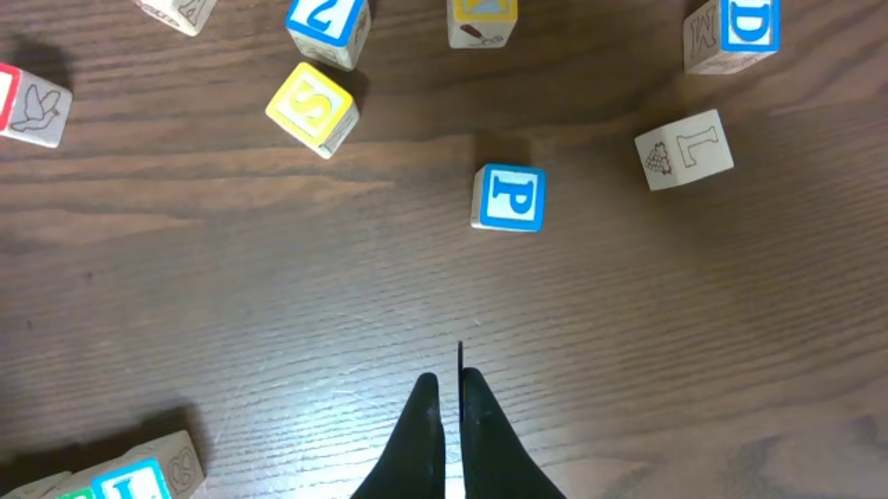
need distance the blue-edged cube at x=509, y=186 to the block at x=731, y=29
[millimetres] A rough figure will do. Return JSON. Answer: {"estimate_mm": 135}
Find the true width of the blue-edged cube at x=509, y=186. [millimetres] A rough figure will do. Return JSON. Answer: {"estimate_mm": 34}
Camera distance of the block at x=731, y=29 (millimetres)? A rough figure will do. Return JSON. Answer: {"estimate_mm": 217}
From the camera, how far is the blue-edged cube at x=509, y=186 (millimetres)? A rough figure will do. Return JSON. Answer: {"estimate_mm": 209}
